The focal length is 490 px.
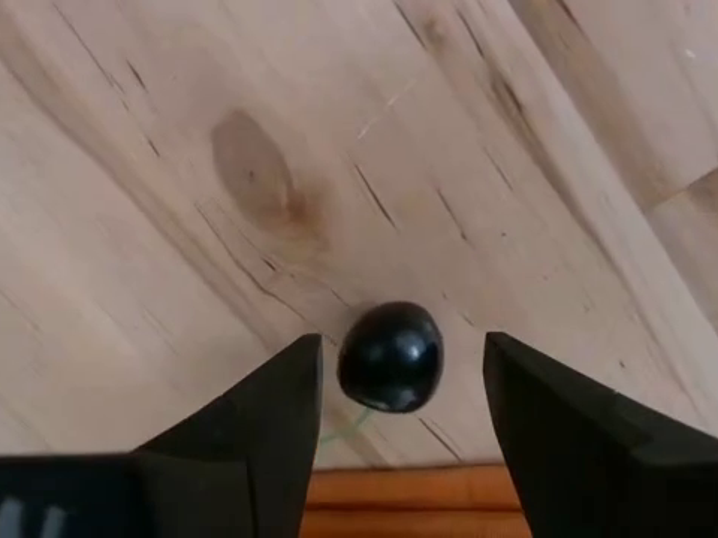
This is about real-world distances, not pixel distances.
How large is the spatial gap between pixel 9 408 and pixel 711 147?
7.89 inches

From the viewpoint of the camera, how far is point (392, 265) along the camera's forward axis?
119 mm

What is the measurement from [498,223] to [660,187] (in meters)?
0.035

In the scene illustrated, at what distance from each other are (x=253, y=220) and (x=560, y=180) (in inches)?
2.83

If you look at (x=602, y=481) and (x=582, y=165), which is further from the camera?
(x=582, y=165)

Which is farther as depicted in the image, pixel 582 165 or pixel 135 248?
pixel 135 248

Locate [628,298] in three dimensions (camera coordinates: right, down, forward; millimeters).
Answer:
(63, 7, 113)

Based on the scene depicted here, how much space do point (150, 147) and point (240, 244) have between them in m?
0.031

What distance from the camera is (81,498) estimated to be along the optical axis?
36 mm

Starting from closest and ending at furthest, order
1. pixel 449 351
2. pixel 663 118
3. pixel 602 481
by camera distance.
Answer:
1. pixel 602 481
2. pixel 663 118
3. pixel 449 351

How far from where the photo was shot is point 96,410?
0.146 meters

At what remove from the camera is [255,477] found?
60mm

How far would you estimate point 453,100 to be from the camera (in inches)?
4.14

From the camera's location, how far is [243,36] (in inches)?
4.22

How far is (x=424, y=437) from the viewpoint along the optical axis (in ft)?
0.435

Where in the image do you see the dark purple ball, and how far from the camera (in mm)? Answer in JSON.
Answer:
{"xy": [391, 359], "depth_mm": 110}

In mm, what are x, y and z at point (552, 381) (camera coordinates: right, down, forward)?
(31, 18, 79)

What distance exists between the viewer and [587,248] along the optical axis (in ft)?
0.363
